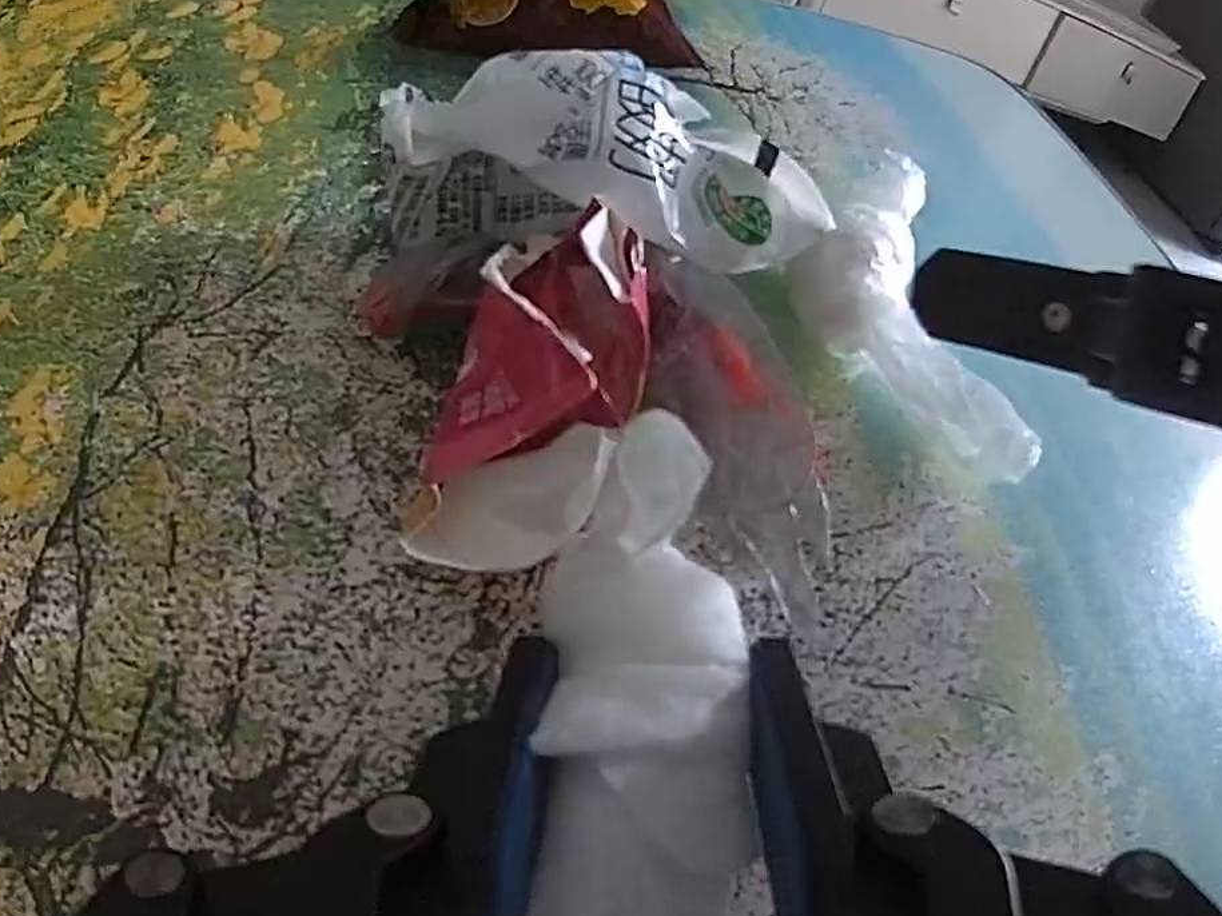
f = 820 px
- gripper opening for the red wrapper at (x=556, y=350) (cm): 3.1
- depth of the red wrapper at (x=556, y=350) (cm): 13.1
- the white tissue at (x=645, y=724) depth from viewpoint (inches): 4.1
